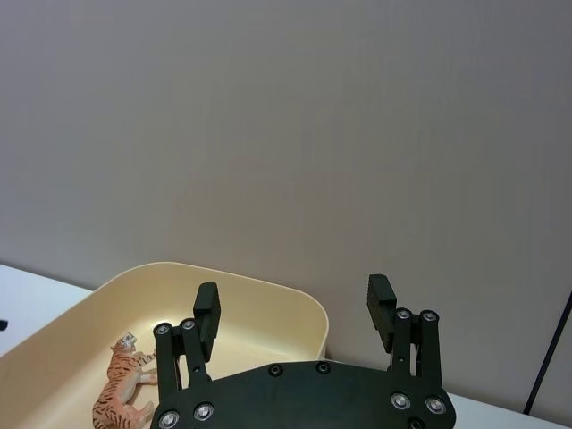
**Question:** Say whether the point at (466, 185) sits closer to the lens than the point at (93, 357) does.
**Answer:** yes

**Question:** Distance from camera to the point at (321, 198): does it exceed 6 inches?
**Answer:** yes

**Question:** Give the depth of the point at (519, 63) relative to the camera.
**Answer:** about 8.6 inches

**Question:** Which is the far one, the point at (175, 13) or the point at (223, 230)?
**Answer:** the point at (223, 230)

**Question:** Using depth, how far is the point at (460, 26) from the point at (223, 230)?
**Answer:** about 10.5 inches

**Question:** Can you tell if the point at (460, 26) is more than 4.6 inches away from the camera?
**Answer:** yes

